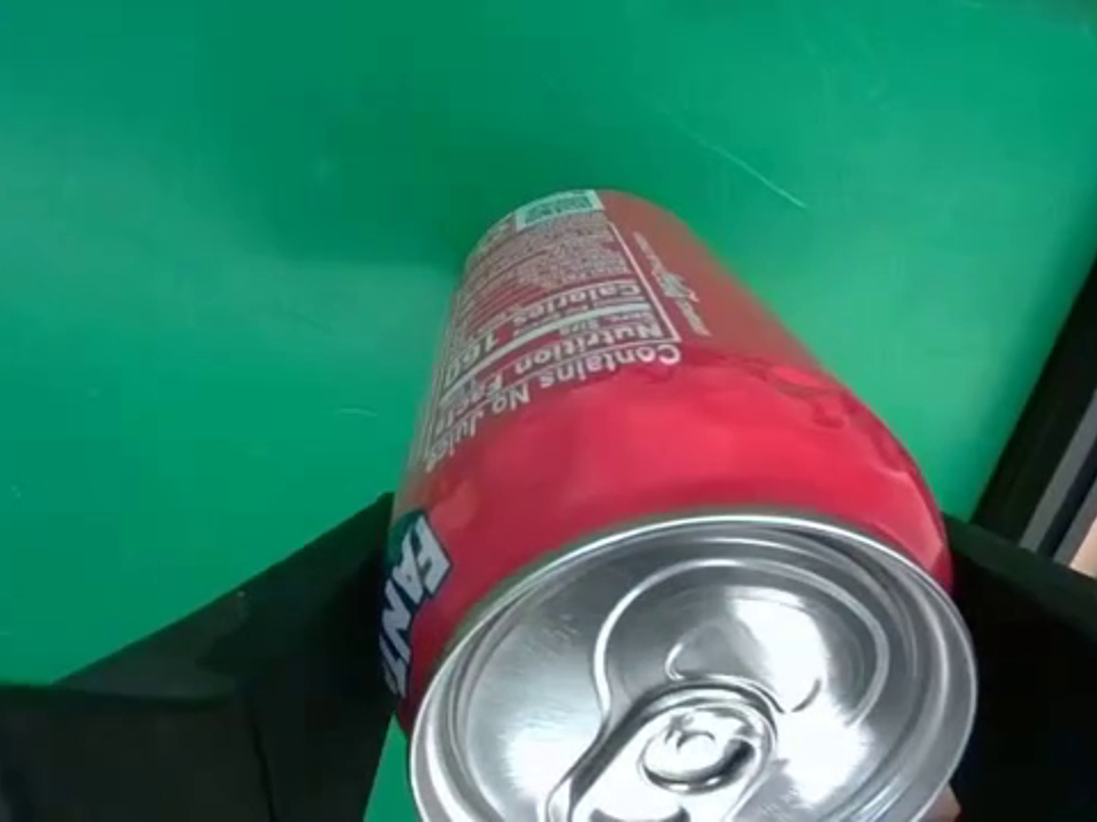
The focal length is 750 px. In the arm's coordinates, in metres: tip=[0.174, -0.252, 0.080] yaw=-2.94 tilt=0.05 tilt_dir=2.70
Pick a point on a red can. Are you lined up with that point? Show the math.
Red can: at (679, 537)
Going straight down, the gripper lands at: (662, 532)
Error right in the image: about -0.004 m
Error up in the image: about 0.023 m
Image right, in the arm's axes = (cos(yaw), sin(yaw)) = (cos(-2.94), sin(-2.94)) = (-0.980, -0.200)
Image up, in the arm's axes = (-sin(yaw), cos(yaw)) = (0.200, -0.980)
Move = error right * image right + error up * image up = -0.004 * (-0.980, -0.200) + 0.023 * (0.200, -0.980) = (0.009, -0.022) m
Target = tip + move = (0.174, -0.252) + (0.009, -0.022) = (0.183, -0.274) m
Length of the move = sqrt(0.009^2 + (-0.022)^2) = 0.024 m
Lined up (within 0.02 m)? 0.024 >= 0.02, so no
